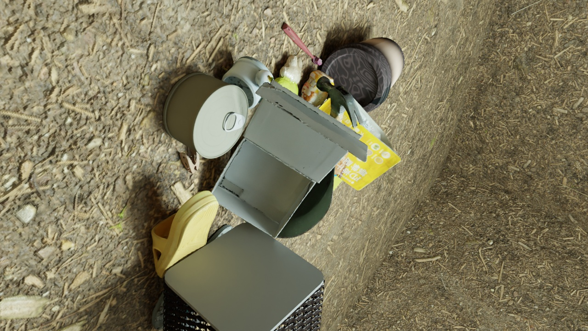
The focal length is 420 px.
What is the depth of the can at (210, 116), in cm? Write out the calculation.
Edge pixels: (165, 101), (242, 131)
Physical span ≈ 13.9 cm
Span in the image = √((242 - 165)² + (131 - 101)²) = 83 px
Distance from the camera = focal length · physical span / span in the image = 420 · 13.9 / 83 = 70.3 cm
